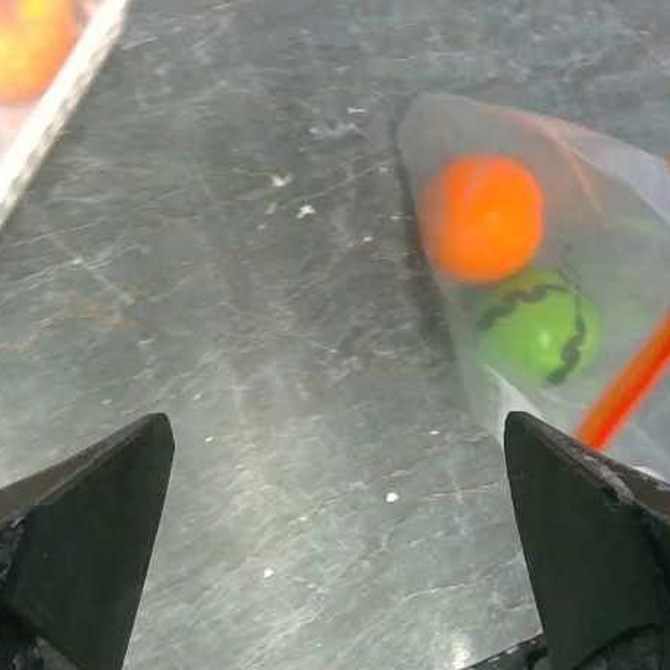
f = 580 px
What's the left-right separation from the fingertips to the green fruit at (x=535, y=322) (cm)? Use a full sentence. The side-to-side move that centers the gripper on the green fruit at (x=535, y=322) is 15.3cm to the right.
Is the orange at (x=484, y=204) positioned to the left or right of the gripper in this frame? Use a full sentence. To center on the orange at (x=484, y=204), the arm must translate right.
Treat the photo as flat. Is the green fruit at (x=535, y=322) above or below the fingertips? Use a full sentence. In the photo, the green fruit at (x=535, y=322) is above the fingertips.
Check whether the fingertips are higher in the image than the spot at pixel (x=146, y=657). Yes.
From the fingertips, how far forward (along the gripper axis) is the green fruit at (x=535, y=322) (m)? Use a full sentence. Along the gripper's pointing direction, the green fruit at (x=535, y=322) lies ahead of the fingertips by 0.220m.
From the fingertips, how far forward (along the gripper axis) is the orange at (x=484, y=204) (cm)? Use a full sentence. The remaining forward travel before the fingers are even with the orange at (x=484, y=204) is 26.5cm.
